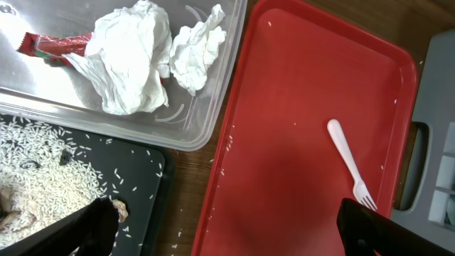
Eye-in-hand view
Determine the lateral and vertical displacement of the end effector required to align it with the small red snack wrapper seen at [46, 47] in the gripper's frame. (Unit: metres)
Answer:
0.178 metres to the left, 0.045 metres up
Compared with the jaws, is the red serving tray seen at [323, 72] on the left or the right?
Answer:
right
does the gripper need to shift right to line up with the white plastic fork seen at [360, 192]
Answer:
yes
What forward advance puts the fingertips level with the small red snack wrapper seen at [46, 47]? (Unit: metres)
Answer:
around 0.166 metres
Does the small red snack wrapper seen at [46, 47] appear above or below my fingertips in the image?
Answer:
above
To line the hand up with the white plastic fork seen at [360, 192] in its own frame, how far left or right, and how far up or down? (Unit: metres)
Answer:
0.206 metres to the right, 0.172 metres down
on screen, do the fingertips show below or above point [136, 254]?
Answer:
above
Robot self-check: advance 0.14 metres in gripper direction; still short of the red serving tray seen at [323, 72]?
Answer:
yes
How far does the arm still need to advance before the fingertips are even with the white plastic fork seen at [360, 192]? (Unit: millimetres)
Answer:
around 205 millimetres
